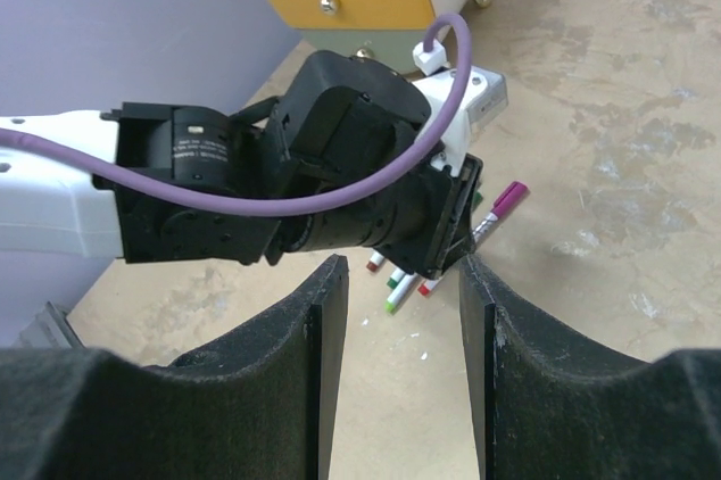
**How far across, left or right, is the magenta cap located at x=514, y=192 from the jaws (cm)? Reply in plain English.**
The off-center distance of the magenta cap located at x=514, y=192 from the gripper centerline is 10.2 cm to the right.

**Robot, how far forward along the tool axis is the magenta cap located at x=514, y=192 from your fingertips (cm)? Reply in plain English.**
The forward offset of the magenta cap located at x=514, y=192 from the gripper's fingertips along the tool axis is 22.3 cm.

